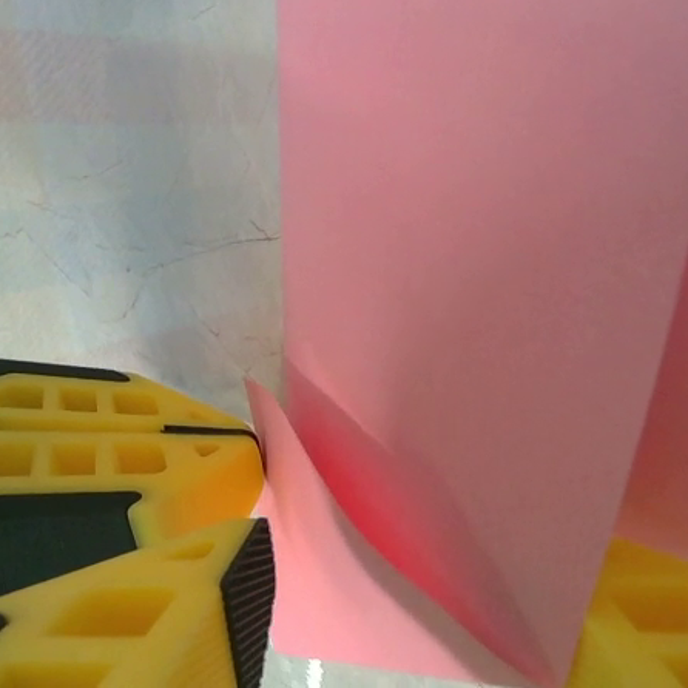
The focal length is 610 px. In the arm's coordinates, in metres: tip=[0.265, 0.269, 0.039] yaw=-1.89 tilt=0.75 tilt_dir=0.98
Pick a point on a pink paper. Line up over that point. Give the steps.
Pink paper: at (500, 121)
Spot straight below the gripper: (443, 509)
Error right in the picture ≈ 0.002 m
Error up in the picture ≈ 0.063 m
Picture right, in the arm's axes = (cos(yaw), sin(yaw)) = (cos(-1.89), sin(-1.89)) = (-0.314, -0.949)
Picture up, in the arm's axes = (-sin(yaw), cos(yaw)) = (0.949, -0.314)
Move = error right × picture right + error up × picture up = 0.002 × (-0.314, -0.949) + 0.063 × (0.949, -0.314) = (0.059, -0.022) m
New position = tip + move = (0.265, 0.269) + (0.059, -0.022) = (0.324, 0.247) m
Length of the move = √(0.059² + (-0.022)²) = 0.063 m
Already lined up (within 0.02 m)? 0.063 ≥ 0.02, so no
